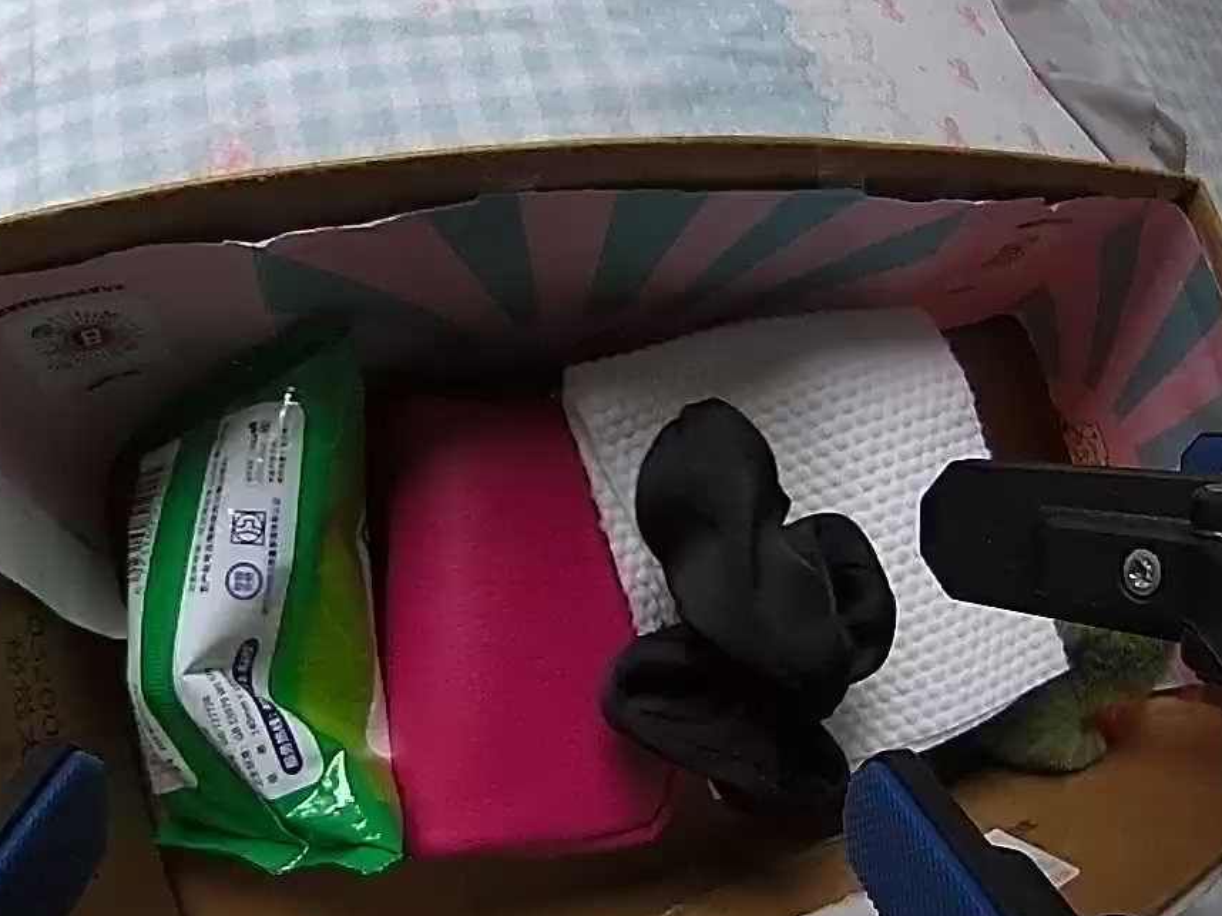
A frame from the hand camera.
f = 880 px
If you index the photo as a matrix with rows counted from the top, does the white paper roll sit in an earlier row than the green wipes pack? yes
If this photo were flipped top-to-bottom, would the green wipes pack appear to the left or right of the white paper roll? left
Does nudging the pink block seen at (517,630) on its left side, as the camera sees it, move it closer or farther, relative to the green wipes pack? farther
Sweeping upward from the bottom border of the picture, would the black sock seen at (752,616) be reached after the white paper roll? no
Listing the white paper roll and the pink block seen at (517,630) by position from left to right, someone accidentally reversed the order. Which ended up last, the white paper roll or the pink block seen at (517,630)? the pink block
